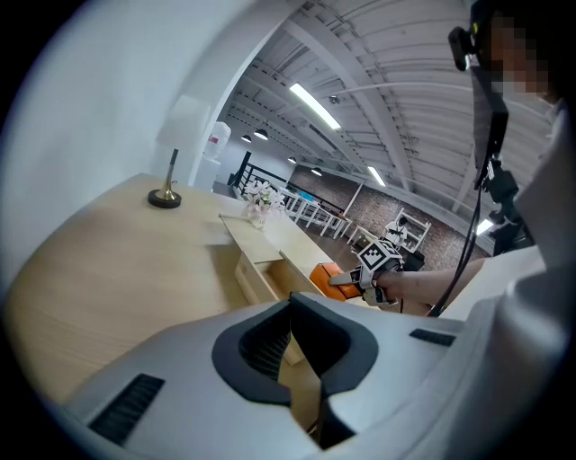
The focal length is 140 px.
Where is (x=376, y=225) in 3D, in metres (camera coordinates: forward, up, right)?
(3.986, 0.103, 2.830)

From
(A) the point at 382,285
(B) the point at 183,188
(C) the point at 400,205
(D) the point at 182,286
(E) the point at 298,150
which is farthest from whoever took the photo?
(E) the point at 298,150

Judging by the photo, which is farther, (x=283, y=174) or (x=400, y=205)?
(x=283, y=174)

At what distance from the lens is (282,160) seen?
4.70 meters

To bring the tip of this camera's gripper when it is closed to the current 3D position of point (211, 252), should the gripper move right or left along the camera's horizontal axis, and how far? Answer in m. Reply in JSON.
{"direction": "left", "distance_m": 0.223}

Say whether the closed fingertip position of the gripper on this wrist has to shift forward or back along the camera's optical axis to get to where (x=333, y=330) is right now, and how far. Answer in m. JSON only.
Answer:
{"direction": "back", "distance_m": 0.047}

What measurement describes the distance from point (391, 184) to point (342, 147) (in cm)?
210.7

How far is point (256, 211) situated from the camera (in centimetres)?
51.6

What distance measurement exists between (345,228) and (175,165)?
15.208ft

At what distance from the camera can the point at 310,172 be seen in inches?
188.11

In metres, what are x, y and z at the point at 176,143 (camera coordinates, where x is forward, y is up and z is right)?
(0.310, 0.270, -0.353)

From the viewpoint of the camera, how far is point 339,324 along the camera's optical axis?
0.06 meters

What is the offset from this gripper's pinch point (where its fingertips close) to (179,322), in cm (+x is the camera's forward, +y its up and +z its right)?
(4.9, -9.9, -18.7)

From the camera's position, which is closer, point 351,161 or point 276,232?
point 276,232

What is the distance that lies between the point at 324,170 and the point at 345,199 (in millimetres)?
1443

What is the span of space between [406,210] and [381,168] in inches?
61.78

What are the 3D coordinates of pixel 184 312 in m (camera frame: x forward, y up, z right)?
(0.178, -0.144, -0.181)

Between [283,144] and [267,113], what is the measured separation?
131.2cm

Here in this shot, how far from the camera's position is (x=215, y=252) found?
348 mm

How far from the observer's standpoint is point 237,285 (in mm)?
292

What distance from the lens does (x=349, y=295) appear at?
348 millimetres

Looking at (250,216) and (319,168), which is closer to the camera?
(250,216)

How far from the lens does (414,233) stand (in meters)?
3.29

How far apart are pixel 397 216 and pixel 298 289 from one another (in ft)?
15.65

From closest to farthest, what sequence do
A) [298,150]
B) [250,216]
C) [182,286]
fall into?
[182,286], [250,216], [298,150]

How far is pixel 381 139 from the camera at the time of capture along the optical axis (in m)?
2.37

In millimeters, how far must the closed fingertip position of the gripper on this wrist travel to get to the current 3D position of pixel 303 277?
211
